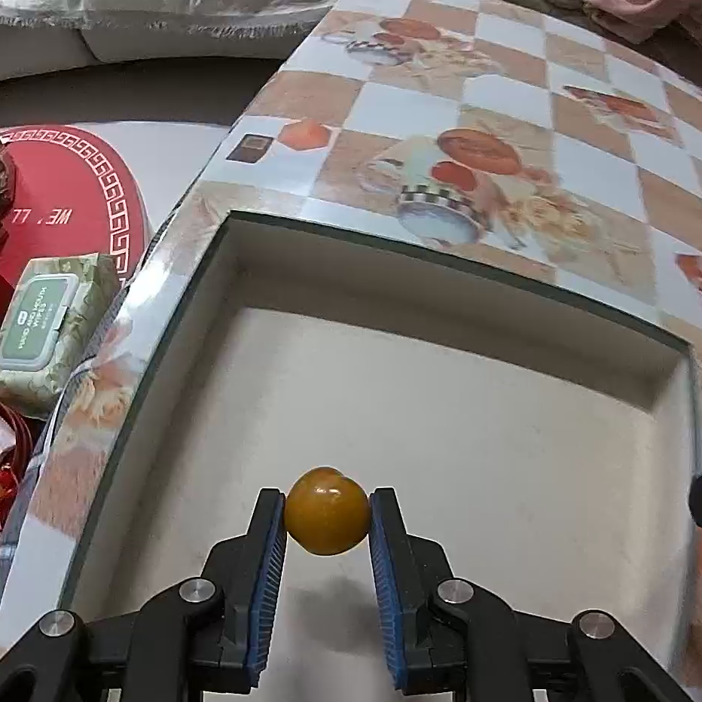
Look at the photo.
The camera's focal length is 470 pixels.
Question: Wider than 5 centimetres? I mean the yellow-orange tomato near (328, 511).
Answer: no

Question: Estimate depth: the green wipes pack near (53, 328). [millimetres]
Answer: 347 millimetres

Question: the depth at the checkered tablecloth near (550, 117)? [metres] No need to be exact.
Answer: 0.26 metres

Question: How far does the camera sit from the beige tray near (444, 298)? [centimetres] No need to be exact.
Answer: 19 centimetres

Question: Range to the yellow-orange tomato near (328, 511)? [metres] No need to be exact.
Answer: 0.11 metres

